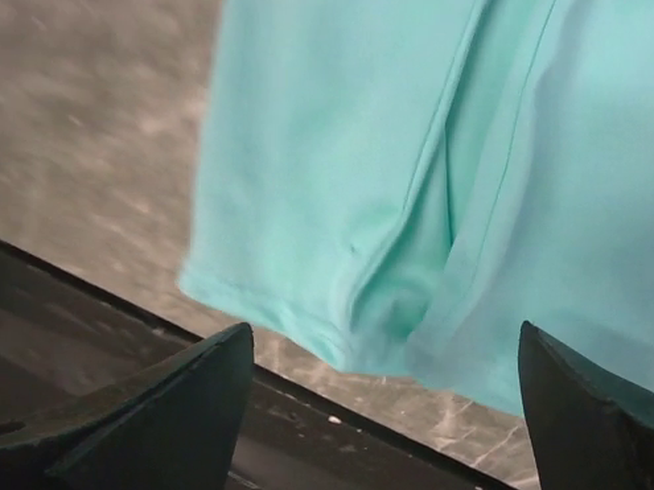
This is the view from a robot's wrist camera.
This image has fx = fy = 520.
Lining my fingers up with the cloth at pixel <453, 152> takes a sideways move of 2.6cm right.
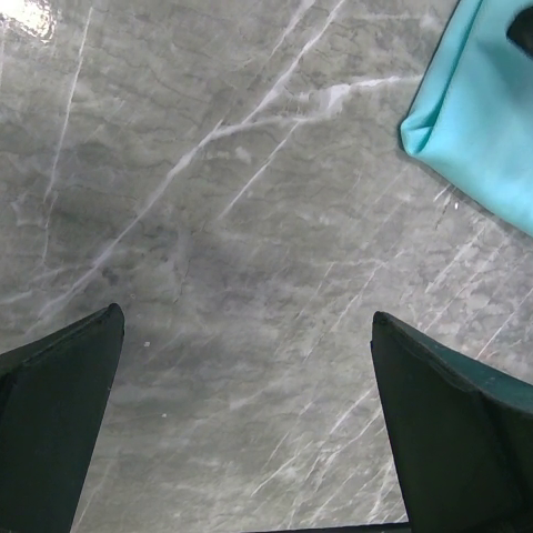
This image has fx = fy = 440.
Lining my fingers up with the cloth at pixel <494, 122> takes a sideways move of 13.1cm right.
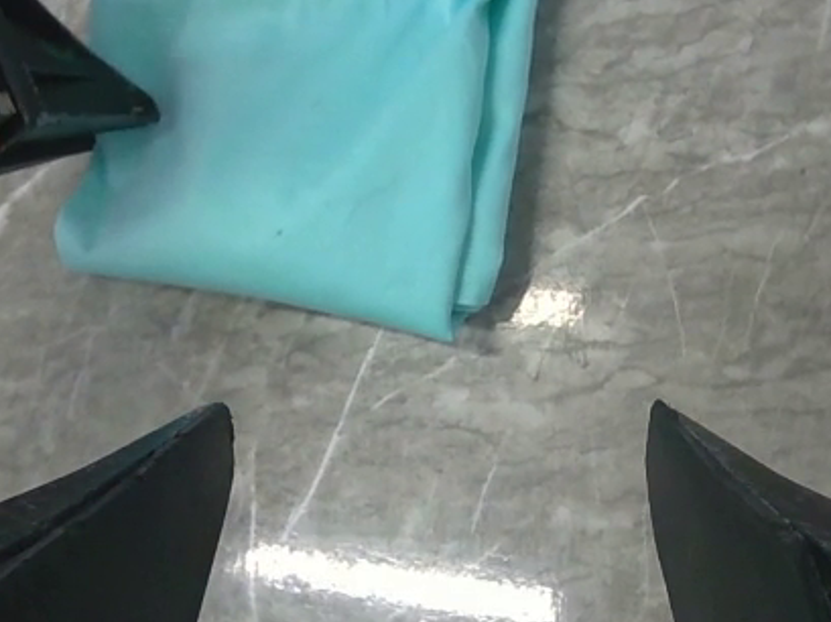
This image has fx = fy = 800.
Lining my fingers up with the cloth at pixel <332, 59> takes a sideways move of 5.6cm left.
